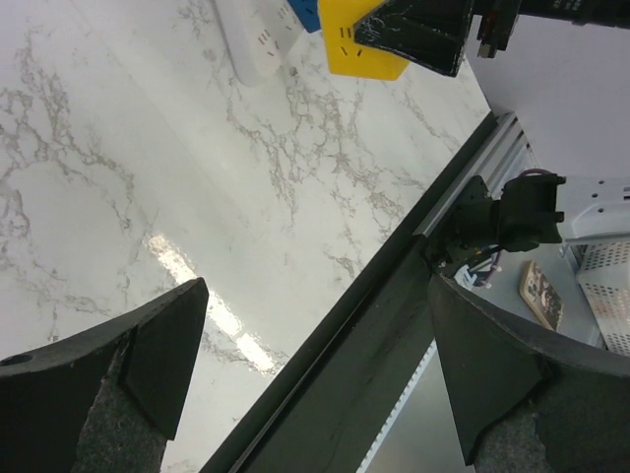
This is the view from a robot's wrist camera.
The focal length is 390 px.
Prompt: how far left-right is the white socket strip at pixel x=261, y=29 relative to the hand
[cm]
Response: 5.4 cm left

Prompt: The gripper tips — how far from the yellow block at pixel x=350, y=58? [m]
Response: 0.211 m

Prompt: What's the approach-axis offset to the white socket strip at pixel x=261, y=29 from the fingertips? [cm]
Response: 30.4 cm

